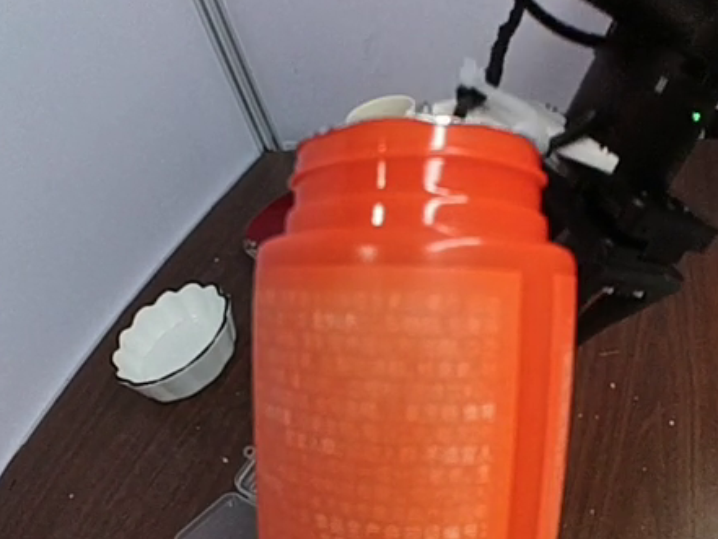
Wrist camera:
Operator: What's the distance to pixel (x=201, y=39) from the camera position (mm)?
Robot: 806 millimeters
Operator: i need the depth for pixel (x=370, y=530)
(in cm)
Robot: 6.5 centimeters
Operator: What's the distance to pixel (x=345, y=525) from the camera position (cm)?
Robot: 6.6 centimeters
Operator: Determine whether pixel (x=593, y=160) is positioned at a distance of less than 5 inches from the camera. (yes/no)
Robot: no
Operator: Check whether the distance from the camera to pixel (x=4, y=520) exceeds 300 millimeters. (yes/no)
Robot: yes
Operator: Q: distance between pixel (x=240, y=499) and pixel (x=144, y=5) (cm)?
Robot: 67.7 centimeters
